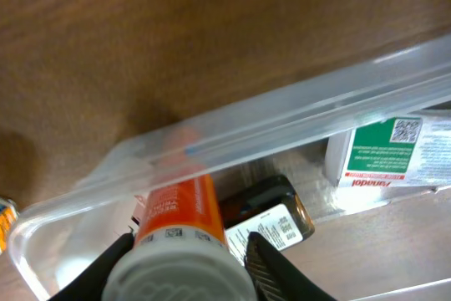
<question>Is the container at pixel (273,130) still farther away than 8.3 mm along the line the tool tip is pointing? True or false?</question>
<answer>True</answer>
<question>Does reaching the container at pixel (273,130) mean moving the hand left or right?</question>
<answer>Right</answer>
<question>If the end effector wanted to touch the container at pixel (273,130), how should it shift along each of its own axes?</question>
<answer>29 mm to the right, 36 mm up, 19 mm forward</answer>
